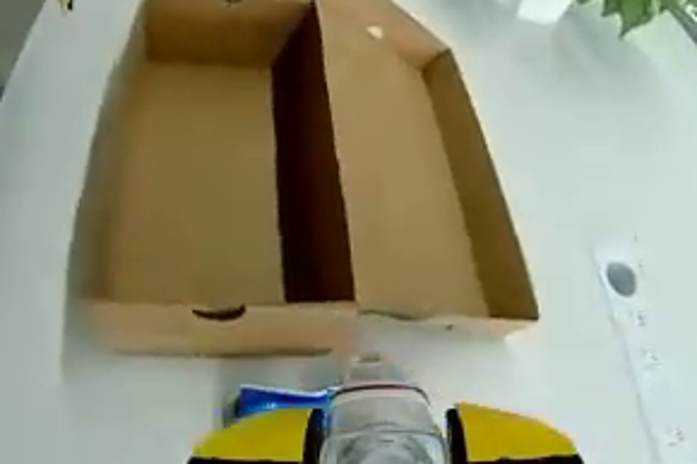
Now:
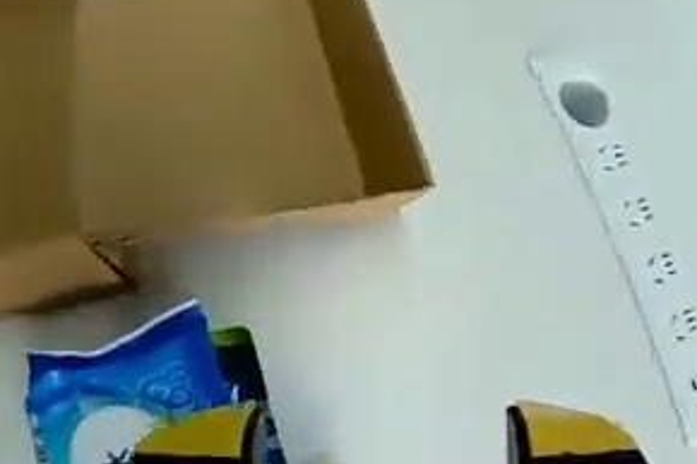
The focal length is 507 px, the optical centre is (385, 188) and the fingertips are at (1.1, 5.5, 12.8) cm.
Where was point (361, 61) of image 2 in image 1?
[492, 221]
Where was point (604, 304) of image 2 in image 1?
[620, 416]
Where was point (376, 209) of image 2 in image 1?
[496, 330]
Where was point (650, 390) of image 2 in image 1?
out of view
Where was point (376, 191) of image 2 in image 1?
[498, 316]
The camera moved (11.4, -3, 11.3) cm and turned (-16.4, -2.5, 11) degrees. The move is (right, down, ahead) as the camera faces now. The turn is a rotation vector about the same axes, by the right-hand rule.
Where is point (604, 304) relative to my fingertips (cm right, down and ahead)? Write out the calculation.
In image 1: (620, 416)
Lens distortion: too large to triangulate
Estimated depth: about 28.4 cm
Right of the camera: about 13.4 cm
Down from the camera: about 7.1 cm
From the fingertips = (right, down, depth) - fingertips = (13.4, 7.1, 28.4) - (1.1, 5.5, 12.8) = (12.3, 1.6, 15.6) cm
If I closed now, would that point be between the fingertips? no
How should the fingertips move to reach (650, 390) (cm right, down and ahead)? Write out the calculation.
In image 1: out of view, so can't triangulate
Estimated depth: about 26.6 cm
Right of the camera: about 16.5 cm
Down from the camera: about 12.6 cm
From the fingertips = (right, down, depth) - fingertips = (16.5, 12.6, 26.6) - (1.1, 5.5, 12.8) = (15.4, 7.1, 13.8) cm
If I closed now, would that point be between the fingertips? no
